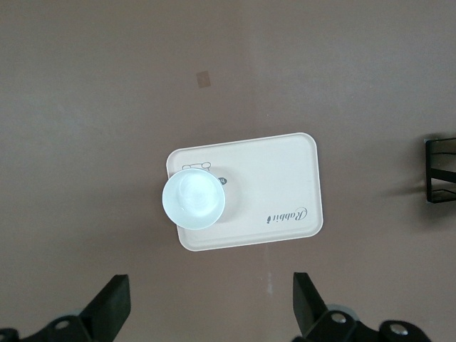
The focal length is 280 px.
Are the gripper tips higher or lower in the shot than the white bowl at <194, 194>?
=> lower
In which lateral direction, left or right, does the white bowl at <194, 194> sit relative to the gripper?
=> left
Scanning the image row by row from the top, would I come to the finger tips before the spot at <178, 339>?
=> yes
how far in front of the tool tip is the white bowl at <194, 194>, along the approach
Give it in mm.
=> about 398 mm
